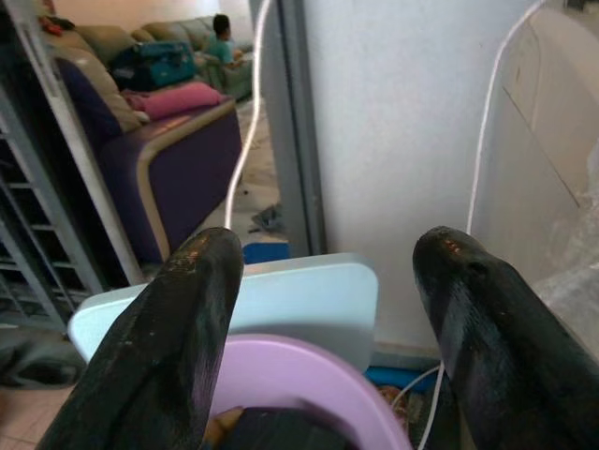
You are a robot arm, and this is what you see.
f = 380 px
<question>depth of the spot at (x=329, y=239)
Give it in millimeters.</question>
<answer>832 millimeters</answer>
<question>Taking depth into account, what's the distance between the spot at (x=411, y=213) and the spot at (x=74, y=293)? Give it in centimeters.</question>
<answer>99.7 centimeters</answer>
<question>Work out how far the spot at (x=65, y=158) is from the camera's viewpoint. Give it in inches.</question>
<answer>38.7 inches</answer>
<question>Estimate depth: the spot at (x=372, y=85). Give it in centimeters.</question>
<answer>65.6 centimeters</answer>
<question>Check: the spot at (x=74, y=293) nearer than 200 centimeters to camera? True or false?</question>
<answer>True</answer>
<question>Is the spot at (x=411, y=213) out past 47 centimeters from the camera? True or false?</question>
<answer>True</answer>
